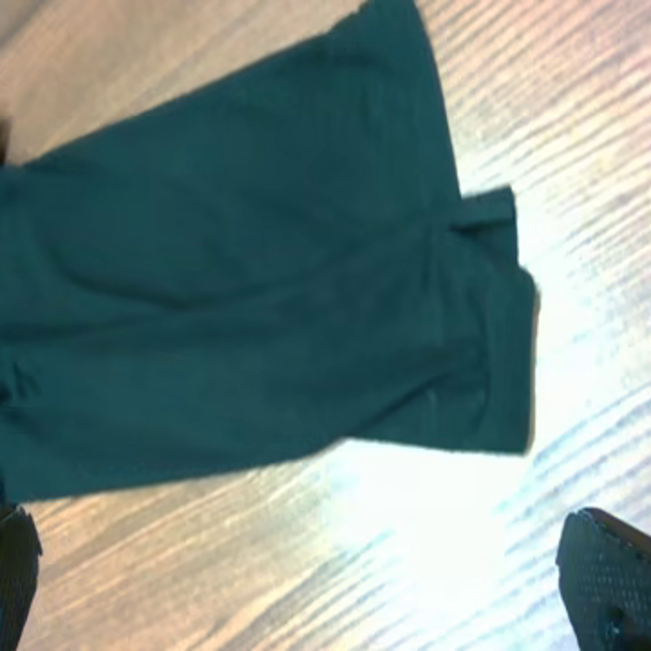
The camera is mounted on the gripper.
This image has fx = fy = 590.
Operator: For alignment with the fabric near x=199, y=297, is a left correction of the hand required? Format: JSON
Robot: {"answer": true}
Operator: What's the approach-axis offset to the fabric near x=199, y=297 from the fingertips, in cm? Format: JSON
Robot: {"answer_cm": 31.9}
